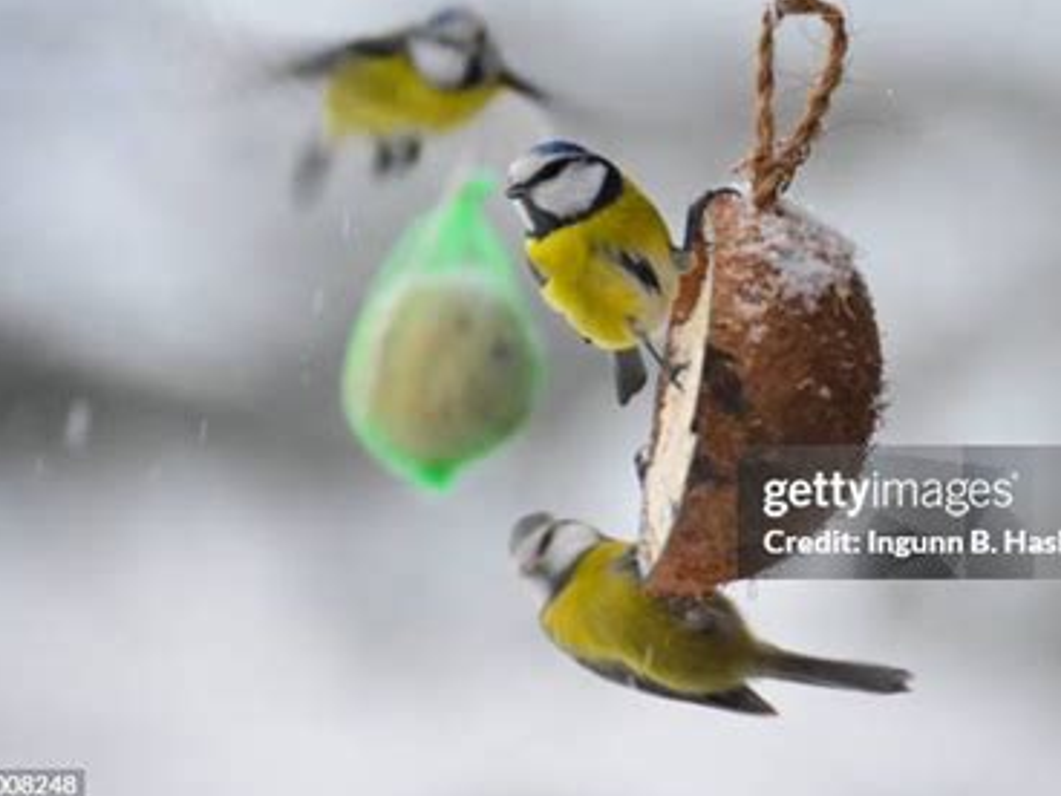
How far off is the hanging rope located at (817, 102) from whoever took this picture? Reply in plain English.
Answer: The camera is separated from the hanging rope located at (817, 102) by 0.643 metres.
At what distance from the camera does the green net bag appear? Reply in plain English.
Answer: The picture puts the green net bag at a depth of 0.828 metres.
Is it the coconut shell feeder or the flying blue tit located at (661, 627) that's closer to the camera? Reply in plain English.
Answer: Comparing the coconut shell feeder with the flying blue tit located at (661, 627), the nearer to the camera is the coconut shell feeder.
